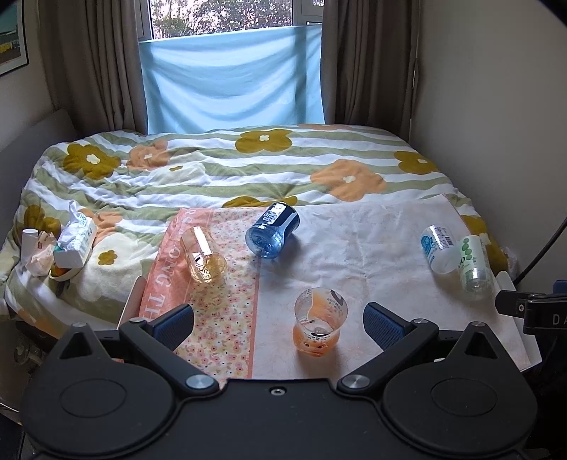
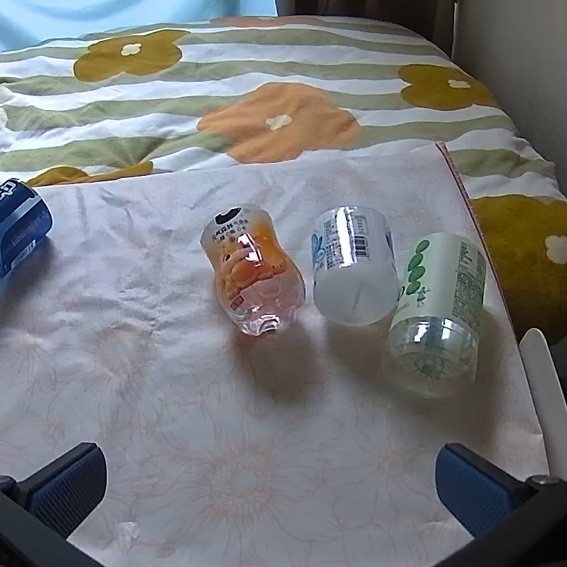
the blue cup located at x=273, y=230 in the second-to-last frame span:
10.1 centimeters
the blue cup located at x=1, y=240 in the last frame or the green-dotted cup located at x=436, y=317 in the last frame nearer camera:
the green-dotted cup
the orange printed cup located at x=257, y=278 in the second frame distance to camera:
33.4 centimeters
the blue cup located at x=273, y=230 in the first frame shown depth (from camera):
41.1 centimeters
